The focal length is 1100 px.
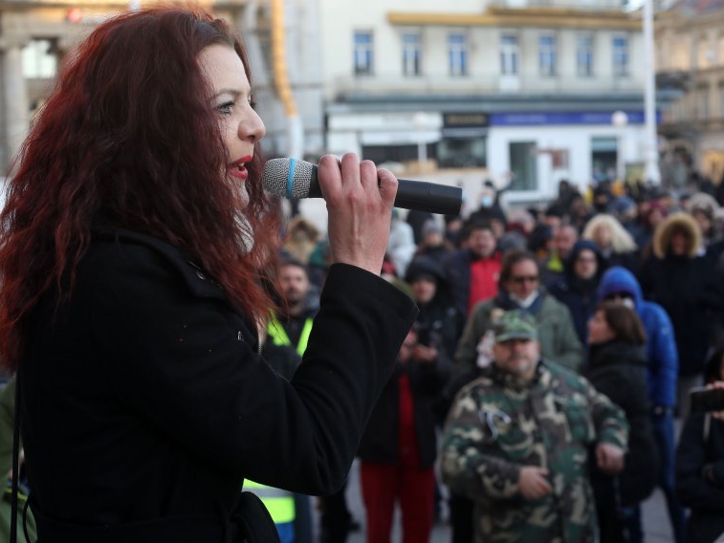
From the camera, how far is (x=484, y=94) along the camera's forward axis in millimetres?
41147

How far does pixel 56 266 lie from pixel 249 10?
1447 inches

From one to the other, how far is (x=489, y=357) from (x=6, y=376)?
3.05m

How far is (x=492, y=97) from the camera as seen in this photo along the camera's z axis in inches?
1620

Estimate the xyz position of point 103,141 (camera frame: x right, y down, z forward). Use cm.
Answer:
(-38, -19, 163)

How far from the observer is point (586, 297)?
9048 millimetres

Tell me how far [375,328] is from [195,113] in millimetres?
419

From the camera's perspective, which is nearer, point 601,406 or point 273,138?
point 601,406

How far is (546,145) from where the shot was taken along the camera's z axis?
140 feet

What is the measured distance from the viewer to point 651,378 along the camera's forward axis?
7.17 meters

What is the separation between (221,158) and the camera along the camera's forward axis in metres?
1.67

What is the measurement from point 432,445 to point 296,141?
19097 mm

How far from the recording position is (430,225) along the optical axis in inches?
475

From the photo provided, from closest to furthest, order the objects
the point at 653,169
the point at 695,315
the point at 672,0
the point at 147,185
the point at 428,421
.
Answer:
the point at 147,185 → the point at 428,421 → the point at 695,315 → the point at 653,169 → the point at 672,0

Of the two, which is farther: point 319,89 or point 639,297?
point 319,89

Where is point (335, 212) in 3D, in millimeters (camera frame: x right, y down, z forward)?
(-41, -91, 1699)

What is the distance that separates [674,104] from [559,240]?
5706 centimetres

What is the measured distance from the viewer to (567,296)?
9.10 metres

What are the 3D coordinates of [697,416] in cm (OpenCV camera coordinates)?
(145, 63, 478)

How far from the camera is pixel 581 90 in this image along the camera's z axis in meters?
43.3

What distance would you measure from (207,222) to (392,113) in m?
38.2

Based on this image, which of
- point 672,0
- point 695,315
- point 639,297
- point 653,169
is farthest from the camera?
point 672,0

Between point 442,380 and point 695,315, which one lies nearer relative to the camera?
point 442,380
